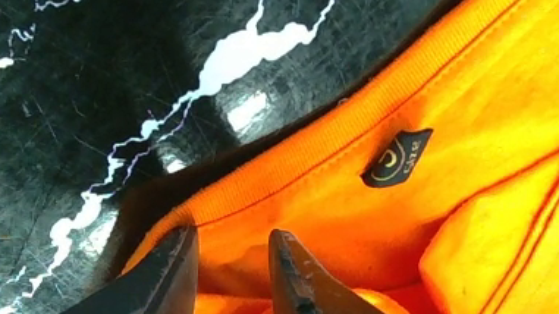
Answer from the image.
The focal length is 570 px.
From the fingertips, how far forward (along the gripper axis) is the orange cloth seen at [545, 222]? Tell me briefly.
Approx. 29 millimetres.
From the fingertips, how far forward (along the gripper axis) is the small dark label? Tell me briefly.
Approx. 16 millimetres.
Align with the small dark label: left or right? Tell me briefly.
Right!
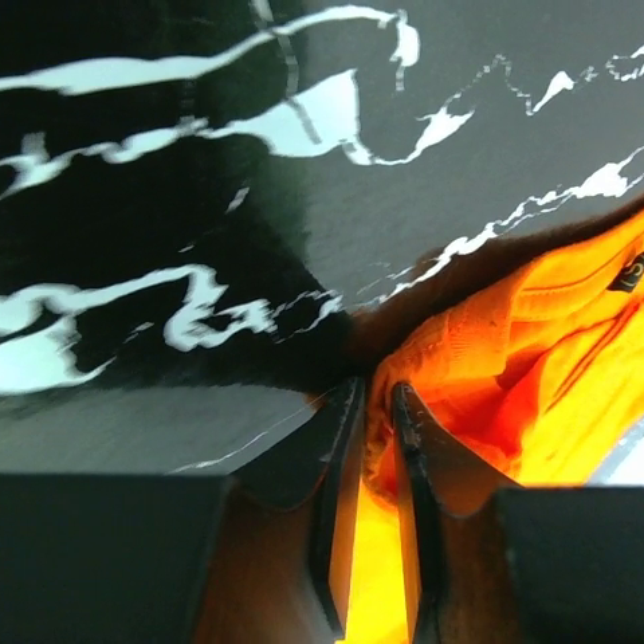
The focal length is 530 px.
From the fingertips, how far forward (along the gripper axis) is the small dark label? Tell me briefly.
Approx. 66 millimetres.
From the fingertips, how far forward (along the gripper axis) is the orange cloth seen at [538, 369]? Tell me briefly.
Approx. 37 millimetres.
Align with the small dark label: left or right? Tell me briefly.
Right!
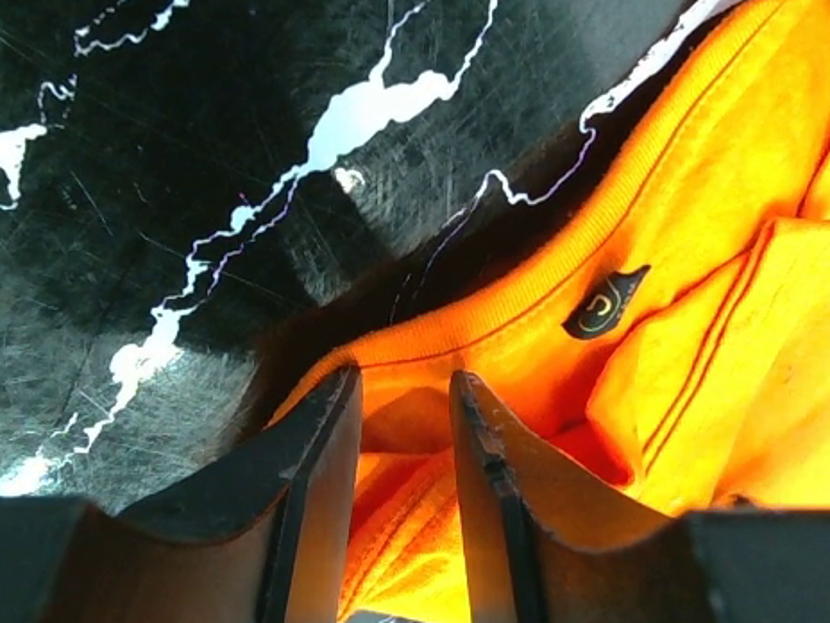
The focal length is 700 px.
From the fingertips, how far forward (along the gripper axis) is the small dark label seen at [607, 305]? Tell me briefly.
Approx. 23 millimetres.
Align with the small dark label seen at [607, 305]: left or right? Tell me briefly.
Right!
